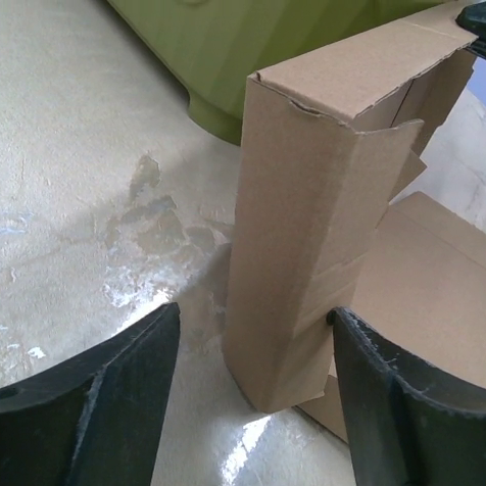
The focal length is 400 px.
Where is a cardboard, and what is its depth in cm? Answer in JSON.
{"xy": [326, 147], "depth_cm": 9.3}
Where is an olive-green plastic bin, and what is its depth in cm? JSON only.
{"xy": [212, 43], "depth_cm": 21.1}
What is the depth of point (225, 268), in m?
0.213
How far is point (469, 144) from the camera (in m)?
0.483
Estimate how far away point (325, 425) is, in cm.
19.3
